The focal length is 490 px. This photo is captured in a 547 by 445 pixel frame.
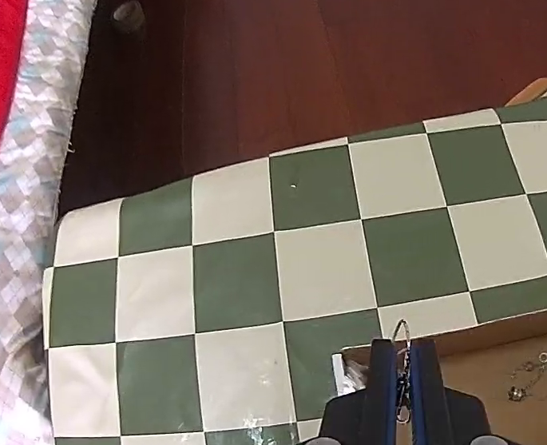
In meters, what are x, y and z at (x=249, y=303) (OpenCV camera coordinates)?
(-0.021, 0.065, 0.393)

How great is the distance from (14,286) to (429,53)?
99.1 centimetres

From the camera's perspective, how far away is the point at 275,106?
3.476ft

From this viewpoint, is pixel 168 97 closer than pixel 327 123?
No

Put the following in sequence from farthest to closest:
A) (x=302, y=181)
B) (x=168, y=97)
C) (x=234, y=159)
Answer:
(x=168, y=97) > (x=234, y=159) > (x=302, y=181)

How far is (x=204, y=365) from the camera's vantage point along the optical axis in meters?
0.38

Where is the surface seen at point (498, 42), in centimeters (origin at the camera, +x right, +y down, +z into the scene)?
(53.5, -45.2, 105.7)

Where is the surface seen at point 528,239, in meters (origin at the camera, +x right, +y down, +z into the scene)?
(0.213, 0.014, 0.372)

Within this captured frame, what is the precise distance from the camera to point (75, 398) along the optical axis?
0.38 metres

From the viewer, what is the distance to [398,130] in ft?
1.46

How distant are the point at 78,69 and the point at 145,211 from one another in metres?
0.34

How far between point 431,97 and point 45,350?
2.951 ft

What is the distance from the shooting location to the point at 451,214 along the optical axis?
1.300ft

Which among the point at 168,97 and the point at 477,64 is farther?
the point at 168,97

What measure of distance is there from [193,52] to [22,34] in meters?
0.62

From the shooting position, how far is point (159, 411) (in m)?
0.37

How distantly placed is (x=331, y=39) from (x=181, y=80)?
0.38 meters

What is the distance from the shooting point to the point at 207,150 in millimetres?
1037

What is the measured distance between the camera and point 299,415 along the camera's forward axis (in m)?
0.35

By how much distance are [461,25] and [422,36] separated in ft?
0.38

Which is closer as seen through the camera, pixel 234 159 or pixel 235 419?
pixel 235 419

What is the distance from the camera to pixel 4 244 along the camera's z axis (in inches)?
18.28

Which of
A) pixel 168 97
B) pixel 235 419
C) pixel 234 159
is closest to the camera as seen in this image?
pixel 235 419
